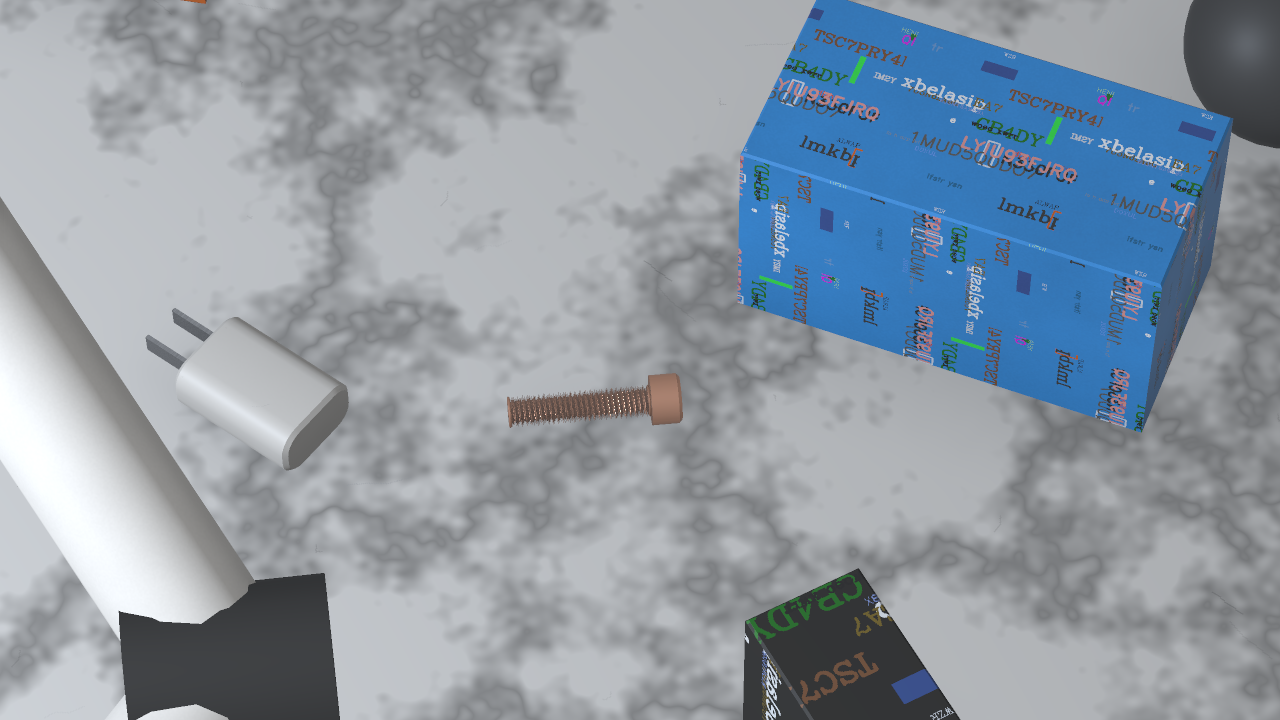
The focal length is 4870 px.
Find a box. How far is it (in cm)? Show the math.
Position in the image: (980, 210)
Edge pixels: (750, 134), (1203, 280)
Apparent size = √((1203 − 750)² + (280 − 134)²) = 476 px
Real size ≈ 15.2 cm
Depth = focal length × real size ÷ apparent size = 4870 × 15.2 ÷ 476 = 155.5 cm
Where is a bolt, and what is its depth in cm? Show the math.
Position in the image: (648, 400)
Edge pixels: (508, 412), (681, 397)
Apparent size = √((681 − 508)² + (412 − 397)²) = 174 px
Real size ≈ 5.3 cm
Depth = focal length × real size ÷ apparent size = 4870 × 5.3 ÷ 174 = 148.3 cm
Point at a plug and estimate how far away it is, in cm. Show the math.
Position in the image: (256, 389)
Edge pixels: (215, 423), (270, 338)
Apparent size = √((270 − 215)² + (423 − 338)²) = 101 px
Real size ≈ 3.1 cm
Depth = focal length × real size ÷ apparent size = 4870 × 3.1 ÷ 101 = 149.5 cm
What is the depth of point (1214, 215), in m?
1.503
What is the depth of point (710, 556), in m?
1.475
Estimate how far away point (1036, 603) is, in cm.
146.4
